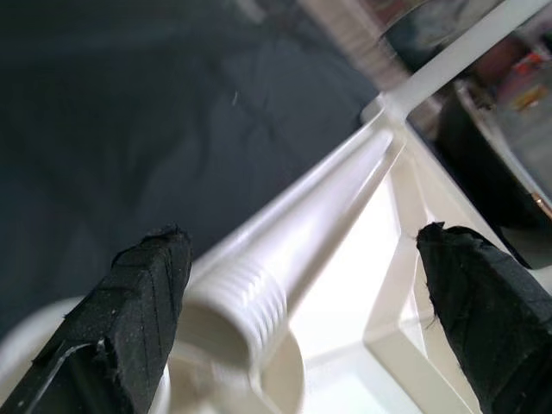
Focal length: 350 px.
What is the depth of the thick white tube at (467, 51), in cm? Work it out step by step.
Real size: about 2.9 cm
Edge pixels: (458, 39), (474, 60)
Size in the image = sqrt((474 - 458)^2 + (60 - 39)^2) = 26 px
Depth = focal length * real size / size in the image = 350 * 2.9 / 26 = 39.0 cm
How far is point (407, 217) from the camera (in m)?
0.333
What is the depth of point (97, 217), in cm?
17.0
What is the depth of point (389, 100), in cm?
43.2
